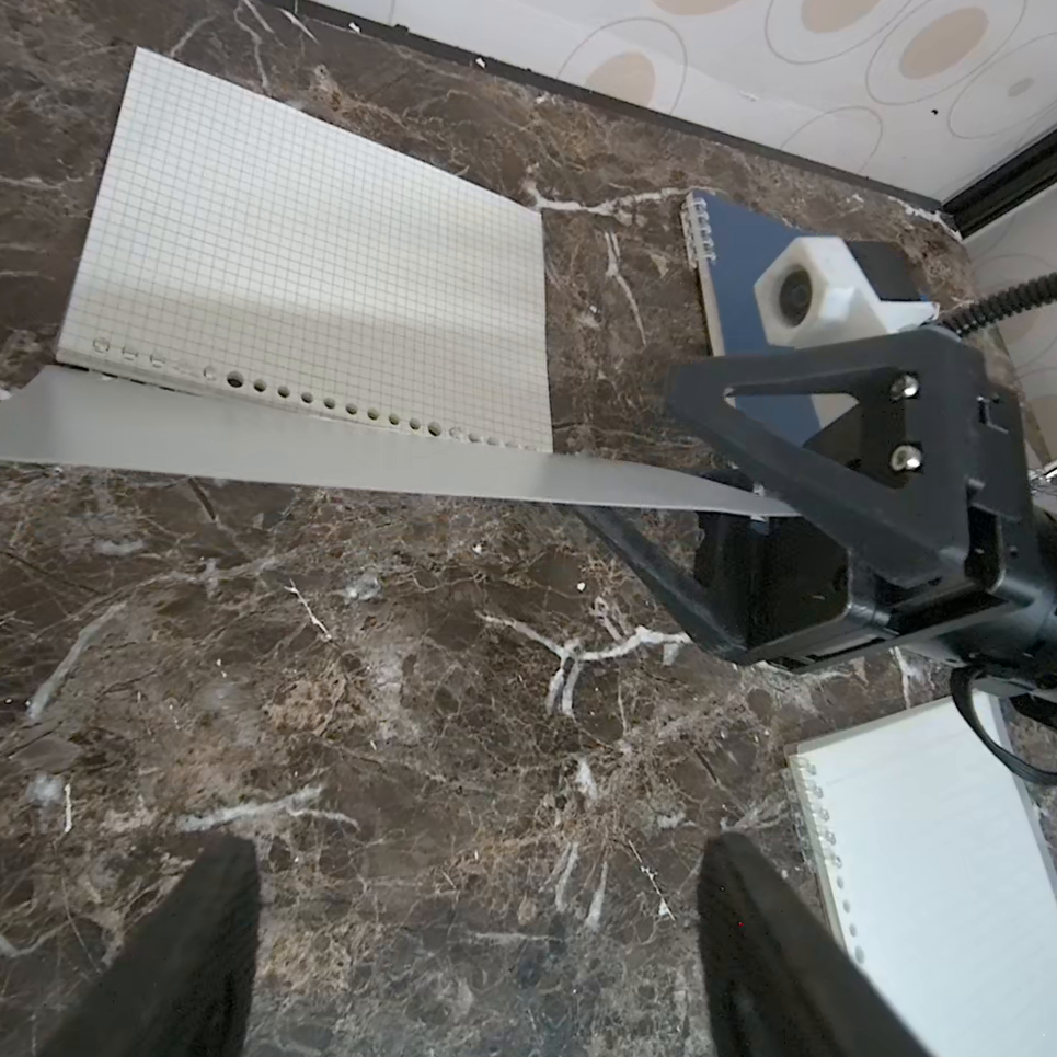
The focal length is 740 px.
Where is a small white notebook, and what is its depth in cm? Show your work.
Pixel: (303, 272)
Edges: (97, 204), (545, 316)
Size in the image = sqrt((545 - 97)**2 + (316 - 204)**2) = 462 px
Actual size ~ 20.8 cm
Distance = focal length * actual size / size in the image = 740 * 20.8 / 462 = 33.3 cm
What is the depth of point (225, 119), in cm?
33.4
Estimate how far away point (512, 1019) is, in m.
0.26
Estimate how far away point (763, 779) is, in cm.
35.5
